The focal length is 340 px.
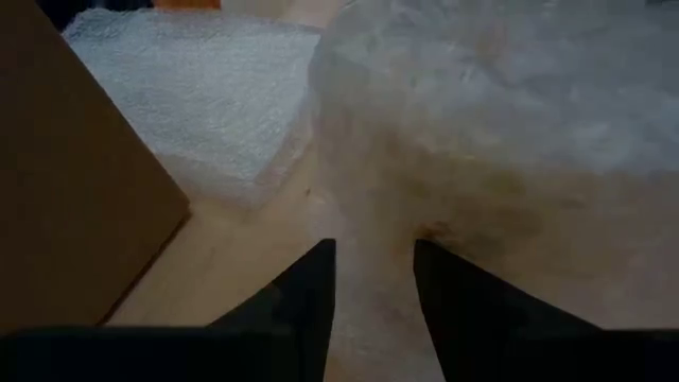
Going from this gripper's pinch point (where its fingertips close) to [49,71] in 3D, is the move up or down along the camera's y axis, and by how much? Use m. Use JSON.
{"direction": "up", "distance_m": 0.066}

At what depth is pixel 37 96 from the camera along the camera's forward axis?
128 millimetres

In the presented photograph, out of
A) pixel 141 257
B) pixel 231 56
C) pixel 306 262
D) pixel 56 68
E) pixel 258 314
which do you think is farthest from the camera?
pixel 231 56

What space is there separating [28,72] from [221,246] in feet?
0.399

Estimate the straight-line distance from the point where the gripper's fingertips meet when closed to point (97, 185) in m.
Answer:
0.138

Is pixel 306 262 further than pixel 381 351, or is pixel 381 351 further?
pixel 381 351

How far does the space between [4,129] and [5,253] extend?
4.9 cm

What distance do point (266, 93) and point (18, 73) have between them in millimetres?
170

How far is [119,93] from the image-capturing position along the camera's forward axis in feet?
0.945

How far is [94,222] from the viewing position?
16.5 centimetres

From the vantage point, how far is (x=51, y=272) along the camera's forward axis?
0.153 metres

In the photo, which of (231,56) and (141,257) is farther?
(231,56)

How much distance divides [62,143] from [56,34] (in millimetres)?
42

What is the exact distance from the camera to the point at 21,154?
12.9 cm

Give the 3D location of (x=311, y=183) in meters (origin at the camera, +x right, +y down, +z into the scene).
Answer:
(-0.021, -0.008, 0.236)

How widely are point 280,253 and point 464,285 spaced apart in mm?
145

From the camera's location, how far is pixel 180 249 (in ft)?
0.690

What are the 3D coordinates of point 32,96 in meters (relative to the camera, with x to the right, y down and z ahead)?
(-0.115, -0.037, 0.127)

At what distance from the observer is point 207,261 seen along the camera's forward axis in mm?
204

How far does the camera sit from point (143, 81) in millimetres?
296

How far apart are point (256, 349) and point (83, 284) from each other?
0.591 feet

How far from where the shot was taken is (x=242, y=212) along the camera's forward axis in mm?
224

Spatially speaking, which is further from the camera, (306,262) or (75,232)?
(75,232)

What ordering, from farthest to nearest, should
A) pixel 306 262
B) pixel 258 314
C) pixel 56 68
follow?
pixel 56 68
pixel 306 262
pixel 258 314

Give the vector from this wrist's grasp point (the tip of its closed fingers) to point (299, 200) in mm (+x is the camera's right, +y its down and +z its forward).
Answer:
(-38, -16, 118)

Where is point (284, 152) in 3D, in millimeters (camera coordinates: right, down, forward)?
(-42, -31, 253)

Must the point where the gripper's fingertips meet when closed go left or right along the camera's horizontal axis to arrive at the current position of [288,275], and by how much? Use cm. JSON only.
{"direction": "left", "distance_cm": 2.2}
